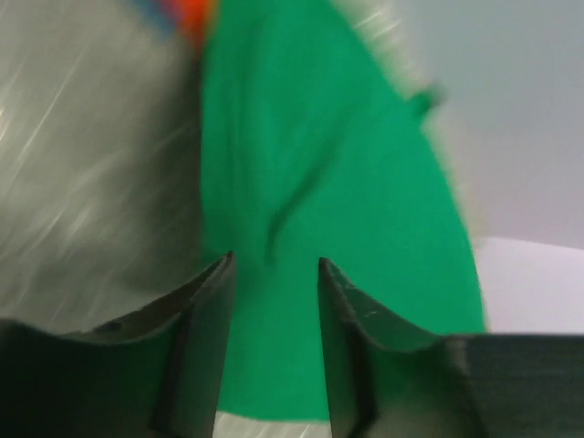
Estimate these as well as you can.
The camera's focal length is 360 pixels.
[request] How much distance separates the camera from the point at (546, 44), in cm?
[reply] 42.0 cm
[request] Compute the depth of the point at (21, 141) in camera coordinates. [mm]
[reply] 230 mm
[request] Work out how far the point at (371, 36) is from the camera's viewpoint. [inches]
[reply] 19.7 in
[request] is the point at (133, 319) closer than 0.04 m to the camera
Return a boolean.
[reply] false
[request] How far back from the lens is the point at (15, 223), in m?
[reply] 0.233 m
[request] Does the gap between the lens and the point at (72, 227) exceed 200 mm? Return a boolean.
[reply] true
